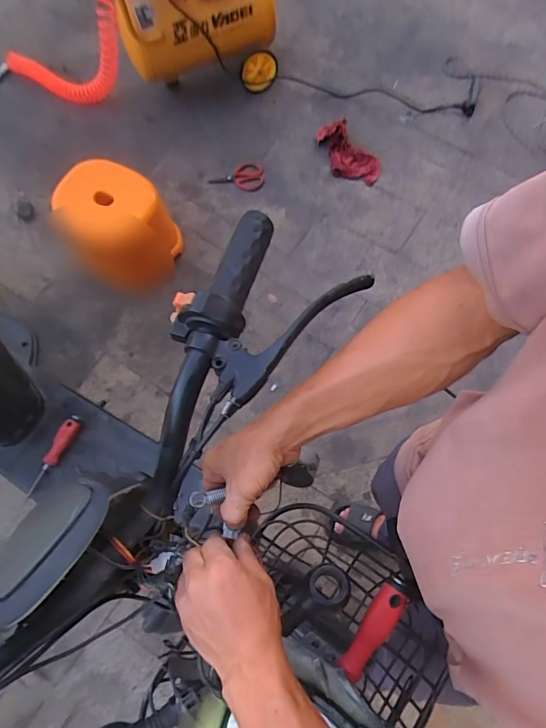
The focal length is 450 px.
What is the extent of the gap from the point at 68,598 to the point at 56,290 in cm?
120.4

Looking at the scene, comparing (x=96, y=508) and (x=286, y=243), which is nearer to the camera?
(x=96, y=508)

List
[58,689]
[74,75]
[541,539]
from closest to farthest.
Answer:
1. [541,539]
2. [58,689]
3. [74,75]

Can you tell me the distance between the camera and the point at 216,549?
0.36 m

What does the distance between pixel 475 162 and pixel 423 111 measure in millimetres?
240

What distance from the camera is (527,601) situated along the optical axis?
249mm

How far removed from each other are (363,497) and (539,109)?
1.47 metres

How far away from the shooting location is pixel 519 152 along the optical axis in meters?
1.59

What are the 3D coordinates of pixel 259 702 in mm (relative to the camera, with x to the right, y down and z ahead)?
(-9, 235, 282)

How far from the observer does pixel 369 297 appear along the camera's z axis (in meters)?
1.38

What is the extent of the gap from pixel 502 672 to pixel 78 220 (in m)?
1.35

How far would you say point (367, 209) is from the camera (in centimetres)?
148.8

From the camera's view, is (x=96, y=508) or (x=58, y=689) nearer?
(x=96, y=508)

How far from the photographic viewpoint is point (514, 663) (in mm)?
273

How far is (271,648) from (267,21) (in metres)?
1.62

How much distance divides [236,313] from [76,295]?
1196 mm

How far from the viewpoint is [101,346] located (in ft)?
4.45

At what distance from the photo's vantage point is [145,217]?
4.286 ft

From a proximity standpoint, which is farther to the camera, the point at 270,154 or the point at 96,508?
the point at 270,154

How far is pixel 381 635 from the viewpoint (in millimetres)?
423

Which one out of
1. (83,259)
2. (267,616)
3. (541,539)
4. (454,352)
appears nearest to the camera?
(541,539)

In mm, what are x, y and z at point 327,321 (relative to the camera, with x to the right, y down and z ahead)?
(169, -120, 1373)

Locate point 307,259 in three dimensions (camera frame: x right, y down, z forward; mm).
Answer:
(116, -321, 1482)
